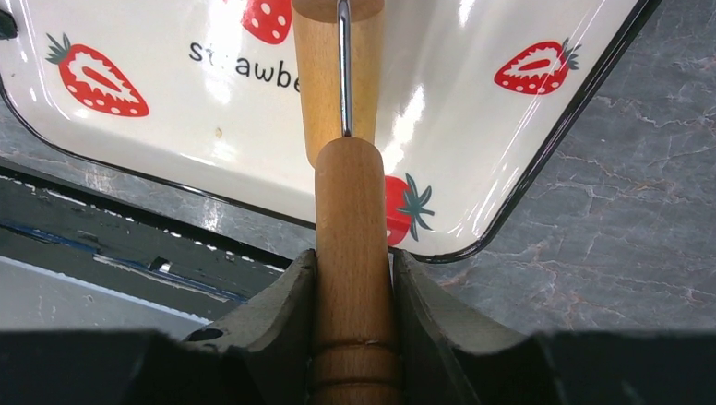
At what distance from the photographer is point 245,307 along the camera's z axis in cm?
9.0

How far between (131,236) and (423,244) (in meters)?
0.27

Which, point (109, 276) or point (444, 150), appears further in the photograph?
point (109, 276)

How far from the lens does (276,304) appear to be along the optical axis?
0.09m

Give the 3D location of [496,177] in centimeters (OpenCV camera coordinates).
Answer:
(9.5, -1.7, 27.3)

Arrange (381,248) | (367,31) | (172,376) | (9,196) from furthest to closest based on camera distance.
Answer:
(9,196)
(367,31)
(381,248)
(172,376)

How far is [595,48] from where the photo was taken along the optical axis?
0.21 meters

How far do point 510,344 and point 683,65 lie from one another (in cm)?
24.2

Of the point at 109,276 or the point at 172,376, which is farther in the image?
the point at 109,276

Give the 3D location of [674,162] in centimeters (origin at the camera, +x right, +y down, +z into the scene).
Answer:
(20.6, -2.6, 25.6)

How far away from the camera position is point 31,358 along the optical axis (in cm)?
3.2

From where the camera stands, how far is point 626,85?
231mm

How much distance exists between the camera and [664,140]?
0.25 m

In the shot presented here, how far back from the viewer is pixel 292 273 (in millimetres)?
114

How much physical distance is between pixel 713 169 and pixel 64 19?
1.382 ft

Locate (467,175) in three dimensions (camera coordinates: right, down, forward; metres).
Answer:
(0.076, -0.018, 0.275)

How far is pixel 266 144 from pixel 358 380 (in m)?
0.21

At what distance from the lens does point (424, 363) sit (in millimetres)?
85

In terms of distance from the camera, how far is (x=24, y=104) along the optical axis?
0.951 ft

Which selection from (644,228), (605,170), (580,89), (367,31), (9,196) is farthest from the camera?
(9,196)

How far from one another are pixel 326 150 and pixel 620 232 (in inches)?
9.99

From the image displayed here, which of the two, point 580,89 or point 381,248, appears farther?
point 580,89

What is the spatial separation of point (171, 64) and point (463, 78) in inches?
7.22
